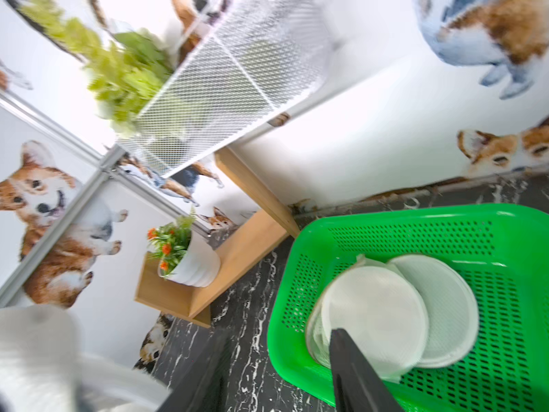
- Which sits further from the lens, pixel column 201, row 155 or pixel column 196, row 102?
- Probably pixel column 201, row 155.
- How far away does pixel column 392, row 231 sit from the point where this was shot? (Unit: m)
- About 0.391 m from the camera.
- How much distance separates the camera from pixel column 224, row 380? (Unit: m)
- About 0.089 m from the camera.
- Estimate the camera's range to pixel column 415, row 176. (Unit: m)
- Somewhere near 0.483 m.
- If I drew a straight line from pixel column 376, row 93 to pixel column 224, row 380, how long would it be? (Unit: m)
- About 0.416 m.
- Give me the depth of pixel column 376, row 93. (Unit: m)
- Roughly 0.377 m.
